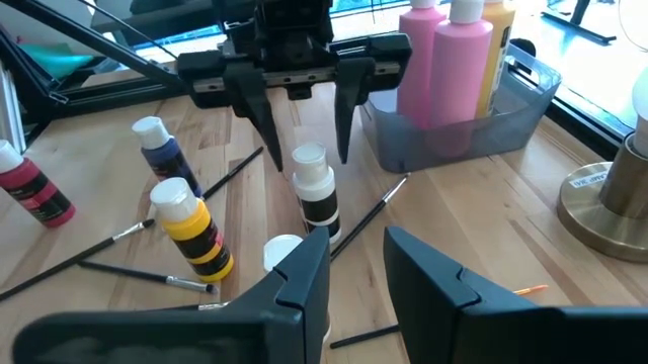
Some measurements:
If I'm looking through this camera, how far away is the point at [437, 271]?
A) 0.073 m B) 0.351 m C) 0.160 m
A
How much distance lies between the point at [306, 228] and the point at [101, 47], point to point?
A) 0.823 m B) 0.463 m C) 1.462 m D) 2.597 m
B
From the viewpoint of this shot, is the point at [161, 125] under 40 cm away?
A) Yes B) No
A
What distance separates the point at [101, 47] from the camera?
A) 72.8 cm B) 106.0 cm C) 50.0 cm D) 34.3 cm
C
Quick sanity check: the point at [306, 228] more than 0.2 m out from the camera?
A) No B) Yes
B
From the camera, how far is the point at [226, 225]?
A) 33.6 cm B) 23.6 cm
A
